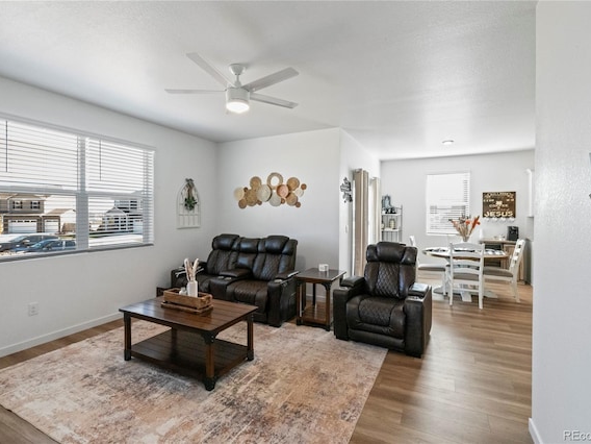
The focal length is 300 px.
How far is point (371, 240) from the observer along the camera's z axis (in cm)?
620

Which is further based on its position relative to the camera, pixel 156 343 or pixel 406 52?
pixel 156 343

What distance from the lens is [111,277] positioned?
12.9 feet

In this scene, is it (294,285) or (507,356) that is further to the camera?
(294,285)

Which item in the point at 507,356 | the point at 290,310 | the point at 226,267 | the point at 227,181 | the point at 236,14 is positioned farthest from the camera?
the point at 227,181

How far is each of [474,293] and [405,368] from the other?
3138 mm

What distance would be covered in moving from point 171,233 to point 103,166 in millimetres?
1379

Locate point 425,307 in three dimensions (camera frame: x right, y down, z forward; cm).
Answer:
(130, 86, 298)

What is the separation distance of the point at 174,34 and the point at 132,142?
7.88 ft

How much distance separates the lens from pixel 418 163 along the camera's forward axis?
7079mm

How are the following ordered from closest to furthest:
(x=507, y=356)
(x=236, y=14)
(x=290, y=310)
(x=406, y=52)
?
(x=236, y=14) → (x=406, y=52) → (x=507, y=356) → (x=290, y=310)

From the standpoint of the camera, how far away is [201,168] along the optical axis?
536 centimetres

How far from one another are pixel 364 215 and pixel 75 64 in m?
4.39

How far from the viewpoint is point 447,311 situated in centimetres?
428

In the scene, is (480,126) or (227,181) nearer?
(480,126)

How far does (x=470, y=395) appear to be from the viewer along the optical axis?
2308 mm

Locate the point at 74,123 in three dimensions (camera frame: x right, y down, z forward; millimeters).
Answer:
(-2586, -1151, 3514)

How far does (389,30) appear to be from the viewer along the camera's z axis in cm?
215

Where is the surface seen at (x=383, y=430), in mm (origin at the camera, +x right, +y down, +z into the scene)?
(575, 1361, 1942)

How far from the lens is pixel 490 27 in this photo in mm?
2105

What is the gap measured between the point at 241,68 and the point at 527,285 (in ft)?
20.7

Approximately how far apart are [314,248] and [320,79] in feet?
8.64

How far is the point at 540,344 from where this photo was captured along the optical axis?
177 centimetres
